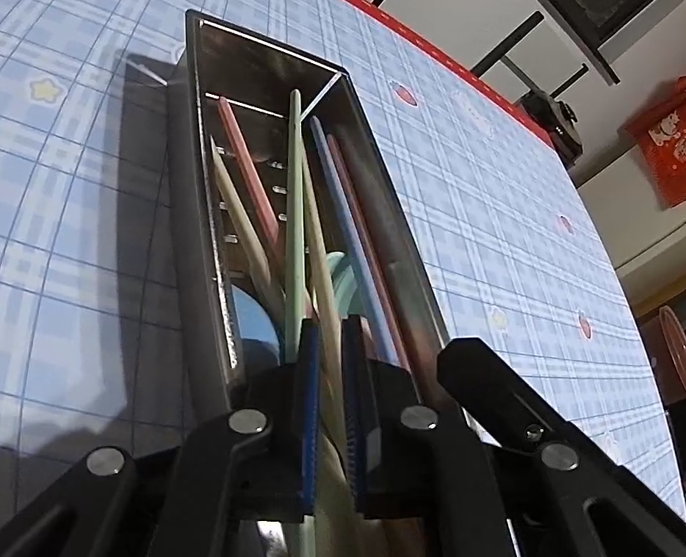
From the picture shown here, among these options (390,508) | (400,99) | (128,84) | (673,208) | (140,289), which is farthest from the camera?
(673,208)

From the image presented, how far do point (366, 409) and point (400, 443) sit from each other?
0.010 m

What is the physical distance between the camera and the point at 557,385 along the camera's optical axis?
0.978ft

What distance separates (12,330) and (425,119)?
13.60 inches

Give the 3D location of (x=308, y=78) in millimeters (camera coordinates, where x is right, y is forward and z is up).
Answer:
(-18, 220, 104)

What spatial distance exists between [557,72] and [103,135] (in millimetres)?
1673

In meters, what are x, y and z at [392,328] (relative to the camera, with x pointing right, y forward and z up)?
(0.019, 0.176, -0.020)

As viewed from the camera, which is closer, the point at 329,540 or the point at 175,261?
the point at 329,540

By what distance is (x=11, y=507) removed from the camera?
8.7 cm

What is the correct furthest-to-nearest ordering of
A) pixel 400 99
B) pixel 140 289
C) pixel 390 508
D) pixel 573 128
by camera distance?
pixel 573 128, pixel 400 99, pixel 140 289, pixel 390 508

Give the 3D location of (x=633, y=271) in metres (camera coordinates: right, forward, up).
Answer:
(1.138, 1.513, -0.007)

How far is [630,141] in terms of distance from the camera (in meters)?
1.676

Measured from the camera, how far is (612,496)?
5.8 centimetres

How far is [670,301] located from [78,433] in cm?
227.8

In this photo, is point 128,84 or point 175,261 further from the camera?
point 128,84

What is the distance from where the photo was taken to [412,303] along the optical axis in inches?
7.03

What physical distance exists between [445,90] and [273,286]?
0.377 meters

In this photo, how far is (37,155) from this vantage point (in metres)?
0.136

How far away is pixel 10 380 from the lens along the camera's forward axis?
0.103 metres

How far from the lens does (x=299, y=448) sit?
77 mm

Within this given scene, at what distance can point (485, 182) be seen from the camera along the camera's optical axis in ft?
1.267

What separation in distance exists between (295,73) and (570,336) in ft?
0.990
